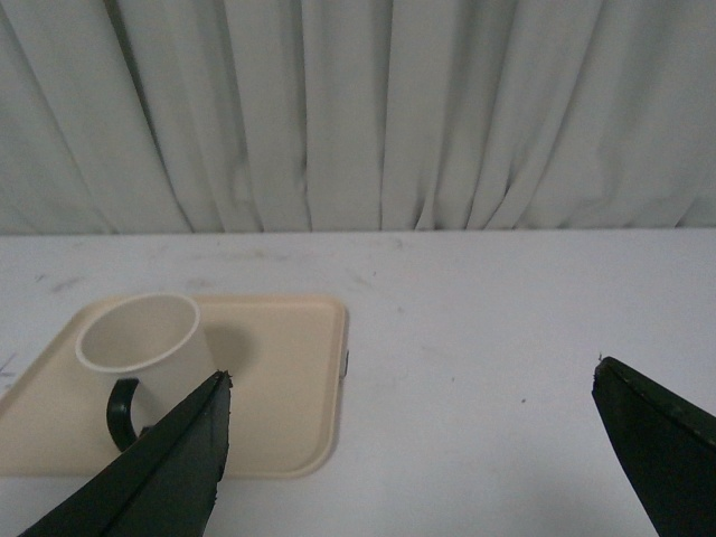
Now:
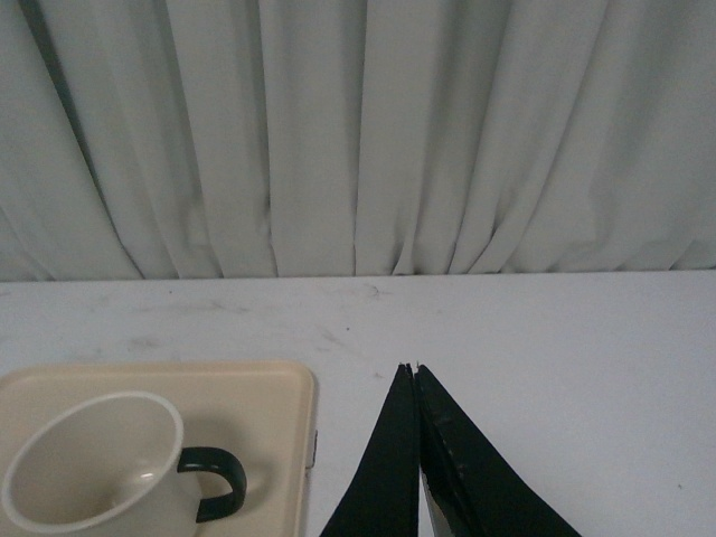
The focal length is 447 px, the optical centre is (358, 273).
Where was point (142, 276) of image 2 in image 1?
[193, 230]
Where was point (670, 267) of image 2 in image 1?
[676, 225]
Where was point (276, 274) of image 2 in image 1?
[311, 228]
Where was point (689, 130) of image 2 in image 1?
[691, 91]
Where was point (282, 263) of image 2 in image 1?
[316, 218]
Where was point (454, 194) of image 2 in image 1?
[471, 153]
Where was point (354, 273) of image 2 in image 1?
[380, 227]
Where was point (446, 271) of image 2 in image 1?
[465, 226]
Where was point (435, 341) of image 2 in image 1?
[452, 284]
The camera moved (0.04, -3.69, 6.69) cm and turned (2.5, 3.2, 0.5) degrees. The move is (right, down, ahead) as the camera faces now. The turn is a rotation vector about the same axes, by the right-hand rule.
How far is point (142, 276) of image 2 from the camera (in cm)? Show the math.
In image 1: (193, 230)
Lens distortion: small
Corrected for the turn = (193, 230) rotated by (-2.5, -3.2, -0.5) degrees = (164, 250)
Parallax in y = 250 - 276 = -26 px
Pixels from centre = 250 - 273 = -23 px
Depth = (focal length * move down - pixels from centre * move ahead) / parallax = (447 * (-3.69) - (-23) * 6.69) / (-26) = (-1649.43 - (-153.87)) / (-26) = -1495.56 / (-26) = 57.5 cm
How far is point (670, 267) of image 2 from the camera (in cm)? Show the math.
In image 1: (676, 225)
Lens distortion: small
Corrected for the turn = (676, 225) rotated by (-2.5, -3.2, -0.5) degrees = (638, 243)
Parallax in x = 638 - 670 = -32 px
Pixels from centre = 638 - 358 = 280 px
Depth = (focal length * move right - pixels from centre * move ahead) / parallax = (447 * 0.04 - 280 * 6.69) / (-32) = (17.88 - 1873.2) / (-32) = -1855.32 / (-32) = 58.0 cm
